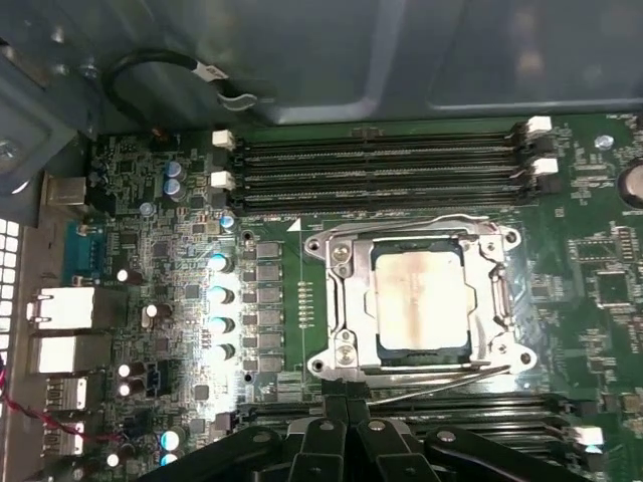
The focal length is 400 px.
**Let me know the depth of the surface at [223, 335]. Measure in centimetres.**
18.7 centimetres

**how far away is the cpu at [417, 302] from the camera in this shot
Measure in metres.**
0.180 metres

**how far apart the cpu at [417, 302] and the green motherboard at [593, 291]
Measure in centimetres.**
8.6 centimetres

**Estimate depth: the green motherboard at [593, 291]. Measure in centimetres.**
18.7 centimetres

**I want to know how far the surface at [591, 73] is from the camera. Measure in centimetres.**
17.2 centimetres

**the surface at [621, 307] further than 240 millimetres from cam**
no

